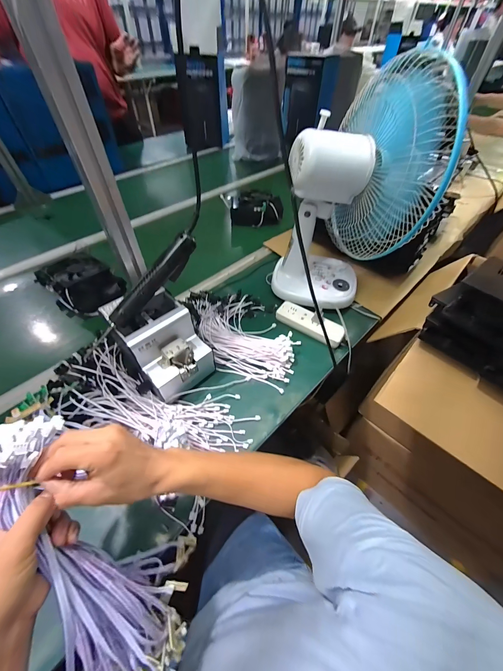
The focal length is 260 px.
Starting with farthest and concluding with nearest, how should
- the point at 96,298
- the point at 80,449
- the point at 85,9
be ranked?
the point at 85,9 > the point at 96,298 > the point at 80,449

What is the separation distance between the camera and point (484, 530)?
3.792ft

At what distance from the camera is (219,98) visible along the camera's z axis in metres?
1.331

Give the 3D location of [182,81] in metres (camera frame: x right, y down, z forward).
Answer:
(-0.337, -1.241, 1.287)

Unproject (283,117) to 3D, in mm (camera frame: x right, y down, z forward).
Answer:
(177, -1214, 1467)

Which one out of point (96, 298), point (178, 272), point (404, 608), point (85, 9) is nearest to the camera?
point (404, 608)

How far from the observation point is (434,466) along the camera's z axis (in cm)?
134.3

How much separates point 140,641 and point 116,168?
5.266 feet

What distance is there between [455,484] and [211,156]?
2.129 m

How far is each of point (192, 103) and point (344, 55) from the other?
0.878 m

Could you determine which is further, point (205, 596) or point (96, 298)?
point (96, 298)

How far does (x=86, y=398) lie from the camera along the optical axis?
1.610 ft

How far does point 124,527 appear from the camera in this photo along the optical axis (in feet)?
1.307

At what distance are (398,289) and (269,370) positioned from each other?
456 mm

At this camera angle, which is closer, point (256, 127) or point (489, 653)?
point (489, 653)

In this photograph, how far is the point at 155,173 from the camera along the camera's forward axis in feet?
4.901

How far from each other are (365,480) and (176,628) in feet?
3.032

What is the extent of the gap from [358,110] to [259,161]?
100.6 centimetres

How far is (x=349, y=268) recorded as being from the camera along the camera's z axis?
0.724 metres

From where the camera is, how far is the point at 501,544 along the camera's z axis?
110.1 cm

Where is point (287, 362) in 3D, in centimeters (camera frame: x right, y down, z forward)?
(7.8, 5.9, 57.3)

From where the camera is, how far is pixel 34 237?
3.879ft

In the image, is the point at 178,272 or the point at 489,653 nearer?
the point at 489,653
